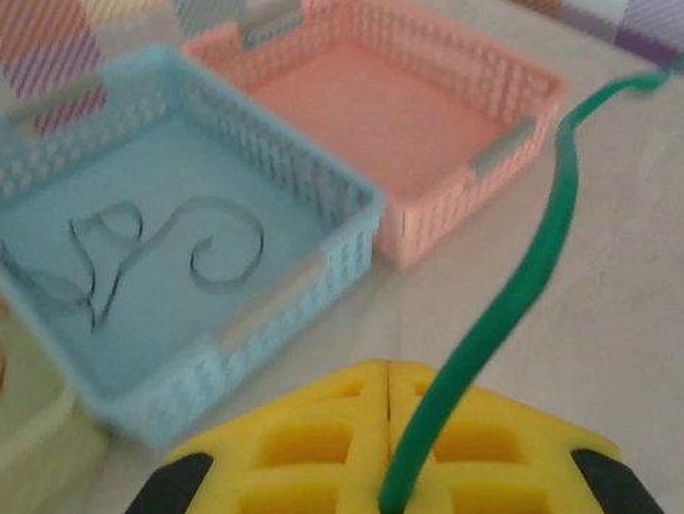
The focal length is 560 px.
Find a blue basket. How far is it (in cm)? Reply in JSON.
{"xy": [168, 139], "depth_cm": 53.5}
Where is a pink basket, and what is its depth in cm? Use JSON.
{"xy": [438, 112], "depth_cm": 57.0}
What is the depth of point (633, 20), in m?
0.712
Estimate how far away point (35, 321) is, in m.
0.311
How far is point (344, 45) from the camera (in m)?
0.653
